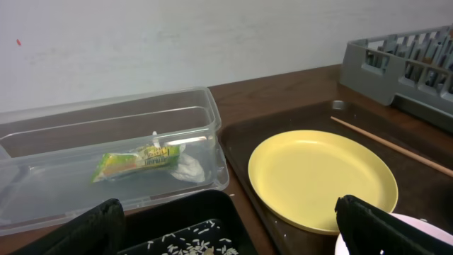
Q: Say how far the tool tip is from the brown tray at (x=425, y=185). (in cm) No need to be exact.
A: 33 centimetres
Q: If the gripper were to line up with the yellow plate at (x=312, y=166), would it shift left or right?
A: right
Q: Would a 38 centimetres advance of the TCP along its approach vector fall short of the yellow plate?
A: nope
